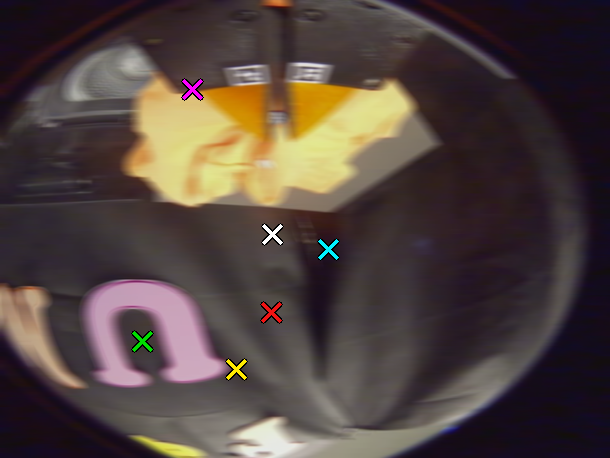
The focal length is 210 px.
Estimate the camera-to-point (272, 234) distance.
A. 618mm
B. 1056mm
A. 618mm
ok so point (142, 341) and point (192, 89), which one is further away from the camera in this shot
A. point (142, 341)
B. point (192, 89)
A. point (142, 341)
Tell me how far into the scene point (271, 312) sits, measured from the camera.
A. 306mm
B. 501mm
B. 501mm
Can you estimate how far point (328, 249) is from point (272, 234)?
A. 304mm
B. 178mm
B. 178mm
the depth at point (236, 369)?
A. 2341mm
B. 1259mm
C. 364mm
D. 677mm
C. 364mm
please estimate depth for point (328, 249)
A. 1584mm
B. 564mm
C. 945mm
B. 564mm
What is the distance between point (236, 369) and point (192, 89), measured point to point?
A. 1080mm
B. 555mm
B. 555mm
